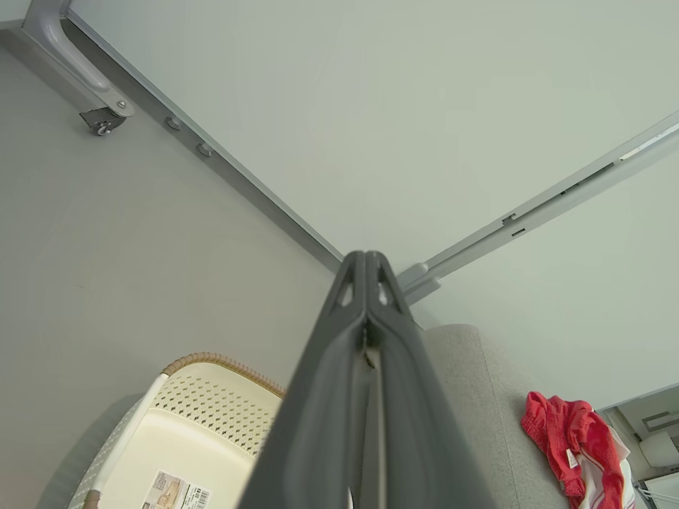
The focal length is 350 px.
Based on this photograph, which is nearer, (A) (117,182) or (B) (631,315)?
(A) (117,182)

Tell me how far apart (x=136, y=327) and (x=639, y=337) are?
4.417 feet

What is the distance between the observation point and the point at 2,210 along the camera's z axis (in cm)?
48.2

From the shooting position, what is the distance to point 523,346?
1.098 m

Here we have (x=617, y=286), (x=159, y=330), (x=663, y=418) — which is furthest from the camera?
(x=663, y=418)

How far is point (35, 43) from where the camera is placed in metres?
0.566

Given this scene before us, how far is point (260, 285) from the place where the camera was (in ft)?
2.552

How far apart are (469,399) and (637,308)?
74.0 cm

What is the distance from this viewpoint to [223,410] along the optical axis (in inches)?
19.92

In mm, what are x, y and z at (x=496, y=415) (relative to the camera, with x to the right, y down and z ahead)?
(259, 265, 562)

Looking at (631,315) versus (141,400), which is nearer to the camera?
(141,400)

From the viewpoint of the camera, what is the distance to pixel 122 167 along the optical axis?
664mm

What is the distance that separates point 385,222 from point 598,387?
1039mm

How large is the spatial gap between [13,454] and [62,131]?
1.673 feet

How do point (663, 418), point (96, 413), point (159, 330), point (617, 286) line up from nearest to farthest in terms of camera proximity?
1. point (96, 413)
2. point (159, 330)
3. point (617, 286)
4. point (663, 418)

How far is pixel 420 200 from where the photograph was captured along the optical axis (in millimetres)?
823

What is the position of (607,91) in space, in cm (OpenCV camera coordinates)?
(52.4, -31.9, 63.0)

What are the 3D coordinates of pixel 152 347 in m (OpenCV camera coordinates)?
(-0.287, 0.143, 0.545)

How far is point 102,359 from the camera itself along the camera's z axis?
48.8 centimetres

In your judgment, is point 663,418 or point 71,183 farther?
point 663,418

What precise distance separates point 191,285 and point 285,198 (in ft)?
1.047

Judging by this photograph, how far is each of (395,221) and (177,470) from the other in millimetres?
651

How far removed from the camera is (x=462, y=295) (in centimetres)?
99.6
